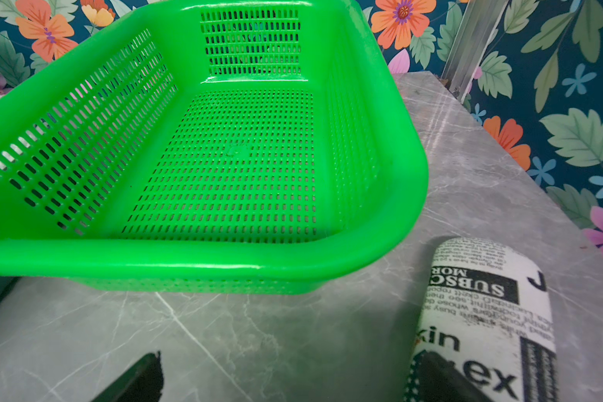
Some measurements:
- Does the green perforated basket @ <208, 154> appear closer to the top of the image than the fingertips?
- Yes
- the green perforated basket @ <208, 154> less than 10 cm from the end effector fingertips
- No
